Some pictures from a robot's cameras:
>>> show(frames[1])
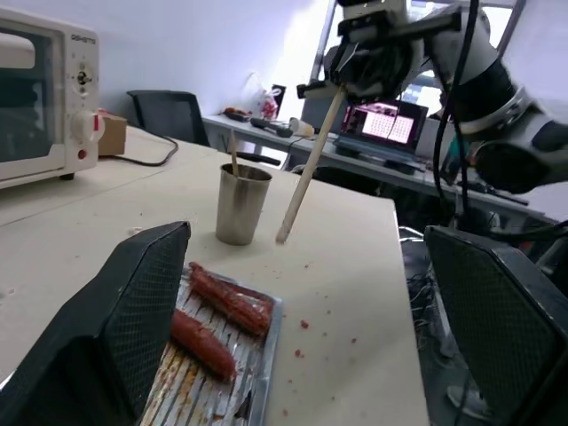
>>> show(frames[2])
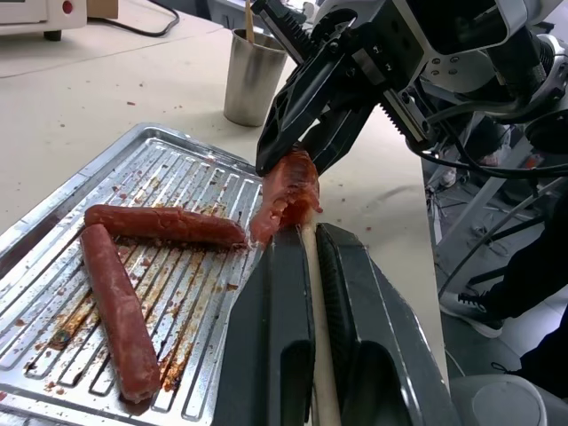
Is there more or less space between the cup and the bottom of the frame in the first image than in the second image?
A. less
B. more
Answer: A
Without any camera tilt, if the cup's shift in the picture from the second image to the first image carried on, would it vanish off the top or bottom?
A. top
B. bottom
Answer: B
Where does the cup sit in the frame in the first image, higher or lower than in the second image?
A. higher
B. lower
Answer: B
